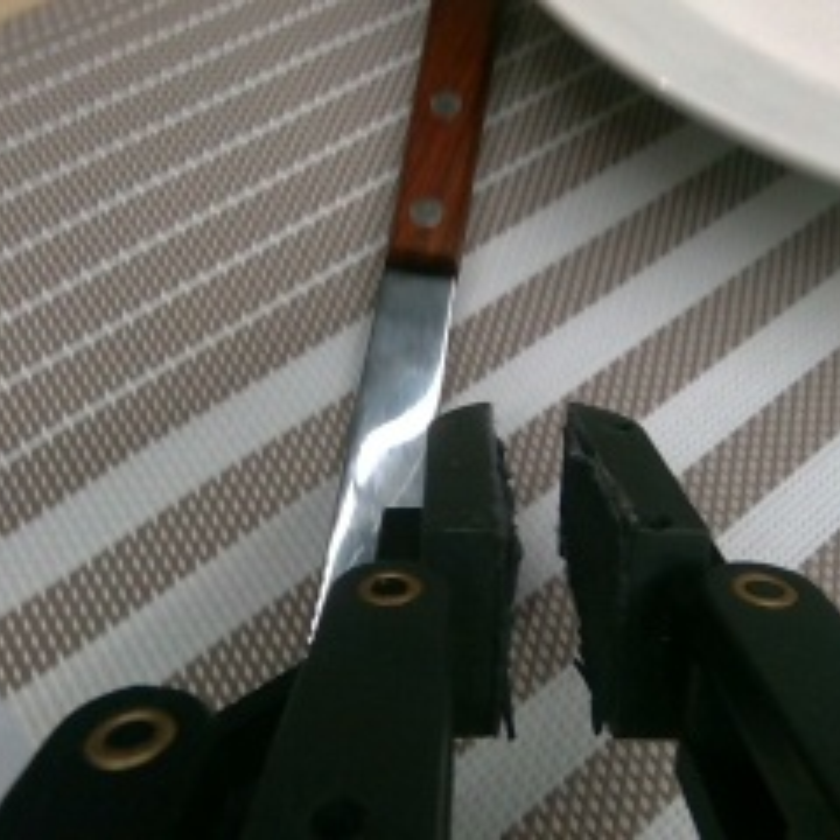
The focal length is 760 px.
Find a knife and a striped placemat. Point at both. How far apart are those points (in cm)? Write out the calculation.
Knife: at (397, 404), depth ≈ 12.8 cm
Striped placemat: at (78, 197), depth ≈ 14.6 cm
Offset in the image plane ≈ 7.5 cm
Depth offset = 14.6 - 12.8 = 1.8 cm
Total distance = √(offset in the image plane² + depth offset²) = √(7.5² + 1.8²) = 7.7 cm
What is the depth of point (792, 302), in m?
0.142
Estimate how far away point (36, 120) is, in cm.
15.5
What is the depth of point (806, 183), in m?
0.154
